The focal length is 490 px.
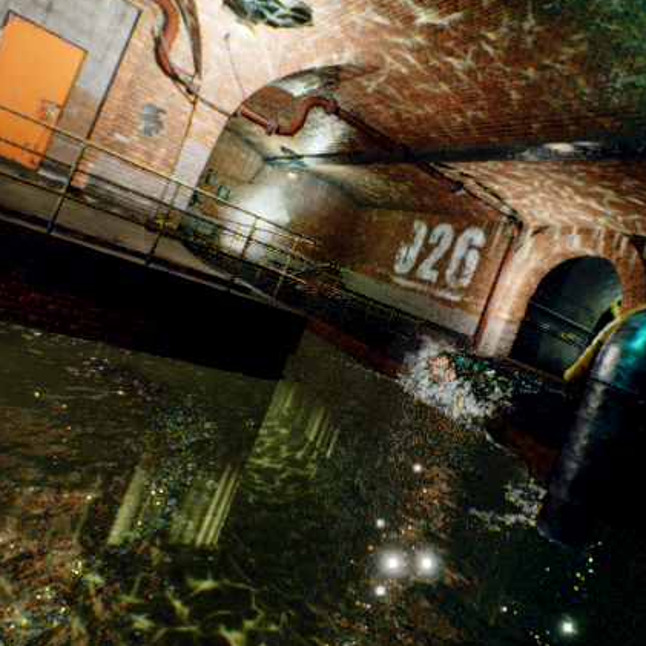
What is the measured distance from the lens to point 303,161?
17050 mm

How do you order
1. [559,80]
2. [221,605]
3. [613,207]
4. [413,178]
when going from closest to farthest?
[559,80] → [221,605] → [613,207] → [413,178]

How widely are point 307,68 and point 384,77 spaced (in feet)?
4.78

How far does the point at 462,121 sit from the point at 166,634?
9762 millimetres

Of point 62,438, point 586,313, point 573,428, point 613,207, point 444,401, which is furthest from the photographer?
point 586,313

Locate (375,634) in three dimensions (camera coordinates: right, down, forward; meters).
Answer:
(1.04, 5.70, 9.51)

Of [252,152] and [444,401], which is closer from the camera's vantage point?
[444,401]

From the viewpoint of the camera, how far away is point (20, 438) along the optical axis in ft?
24.5

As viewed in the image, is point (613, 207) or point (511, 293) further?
point (511, 293)

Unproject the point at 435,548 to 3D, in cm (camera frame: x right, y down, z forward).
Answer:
(260, 505, 1128)

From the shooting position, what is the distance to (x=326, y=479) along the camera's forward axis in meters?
14.4

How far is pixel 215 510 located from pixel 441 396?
5926 millimetres

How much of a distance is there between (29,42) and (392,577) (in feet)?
39.1

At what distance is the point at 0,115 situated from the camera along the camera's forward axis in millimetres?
8142

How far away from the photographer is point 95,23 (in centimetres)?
824

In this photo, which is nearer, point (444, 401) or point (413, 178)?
point (444, 401)

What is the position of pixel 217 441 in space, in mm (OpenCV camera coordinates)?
(-1695, 1938, 8756)

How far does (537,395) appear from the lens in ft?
31.6

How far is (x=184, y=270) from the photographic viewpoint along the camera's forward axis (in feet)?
28.1

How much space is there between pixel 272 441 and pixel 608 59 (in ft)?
46.3

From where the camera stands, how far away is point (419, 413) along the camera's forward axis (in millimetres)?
12505

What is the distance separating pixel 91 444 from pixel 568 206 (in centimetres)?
1122

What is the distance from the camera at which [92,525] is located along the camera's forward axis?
26.9ft
